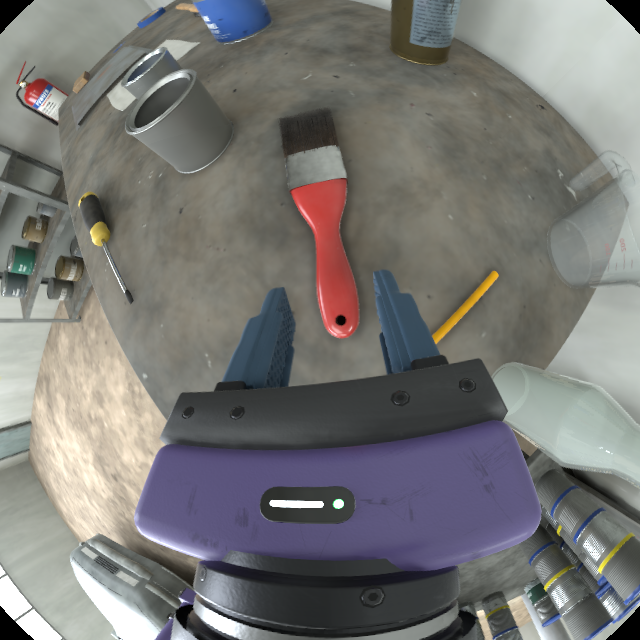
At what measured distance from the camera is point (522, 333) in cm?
18.2

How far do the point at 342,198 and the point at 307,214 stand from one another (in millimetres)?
32

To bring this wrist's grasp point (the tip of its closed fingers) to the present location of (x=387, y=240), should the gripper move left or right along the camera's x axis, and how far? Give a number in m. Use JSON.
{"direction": "right", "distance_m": 0.048}

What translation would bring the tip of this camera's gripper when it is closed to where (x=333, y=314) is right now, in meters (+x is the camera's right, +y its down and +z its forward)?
(0.003, 0.008, 0.041)

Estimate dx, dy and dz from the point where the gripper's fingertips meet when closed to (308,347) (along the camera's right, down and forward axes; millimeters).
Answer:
(-17, 35, 58)

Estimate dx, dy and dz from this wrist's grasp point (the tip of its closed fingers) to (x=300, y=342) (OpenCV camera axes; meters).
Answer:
(-0.023, 0.031, 0.059)

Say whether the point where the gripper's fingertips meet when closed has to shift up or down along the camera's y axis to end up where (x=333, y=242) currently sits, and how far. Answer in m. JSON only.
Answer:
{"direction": "up", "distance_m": 0.048}

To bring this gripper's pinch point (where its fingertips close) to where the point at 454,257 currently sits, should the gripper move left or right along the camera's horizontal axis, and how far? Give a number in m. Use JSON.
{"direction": "right", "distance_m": 0.106}

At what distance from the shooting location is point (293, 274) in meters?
0.213

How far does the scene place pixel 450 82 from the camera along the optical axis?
0.187 m

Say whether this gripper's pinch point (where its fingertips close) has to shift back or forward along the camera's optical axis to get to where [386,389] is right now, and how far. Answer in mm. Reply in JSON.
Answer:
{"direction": "back", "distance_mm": 91}

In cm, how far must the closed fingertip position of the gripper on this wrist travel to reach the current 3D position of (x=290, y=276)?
7.3

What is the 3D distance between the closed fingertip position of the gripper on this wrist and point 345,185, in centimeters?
11.0

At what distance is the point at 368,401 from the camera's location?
0.060m

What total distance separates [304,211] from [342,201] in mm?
32

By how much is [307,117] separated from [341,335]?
0.211 metres

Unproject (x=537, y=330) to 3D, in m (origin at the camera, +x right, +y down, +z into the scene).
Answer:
(0.201, 0.010, 0.180)

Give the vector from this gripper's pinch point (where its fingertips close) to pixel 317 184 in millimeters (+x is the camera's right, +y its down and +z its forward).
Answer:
(-9, -100, 42)

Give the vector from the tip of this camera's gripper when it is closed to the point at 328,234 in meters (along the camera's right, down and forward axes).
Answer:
(-0.001, -0.055, 0.042)

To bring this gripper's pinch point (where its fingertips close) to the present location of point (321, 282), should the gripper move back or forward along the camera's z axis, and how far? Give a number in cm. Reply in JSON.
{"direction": "forward", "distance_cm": 4.3}
